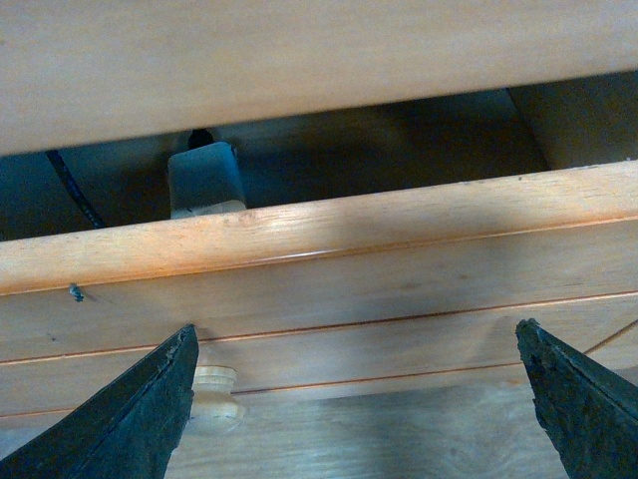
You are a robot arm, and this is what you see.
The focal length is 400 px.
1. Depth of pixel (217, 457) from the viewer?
It's roughly 430 mm from the lens.
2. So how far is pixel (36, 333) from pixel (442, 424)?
Roughly 418 mm in a straight line.
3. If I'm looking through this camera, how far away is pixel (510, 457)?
396 mm from the camera.
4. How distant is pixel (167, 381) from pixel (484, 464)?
418 mm
